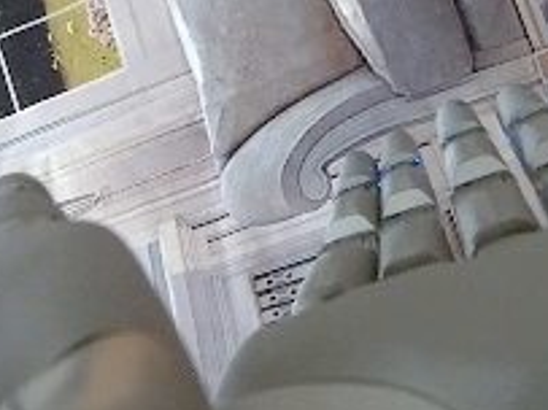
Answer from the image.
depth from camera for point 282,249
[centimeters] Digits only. 55.1
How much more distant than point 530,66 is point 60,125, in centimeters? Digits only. 12.0
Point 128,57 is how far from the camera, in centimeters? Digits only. 61.0
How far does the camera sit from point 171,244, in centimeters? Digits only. 58.3
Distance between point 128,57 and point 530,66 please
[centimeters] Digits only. 39.1
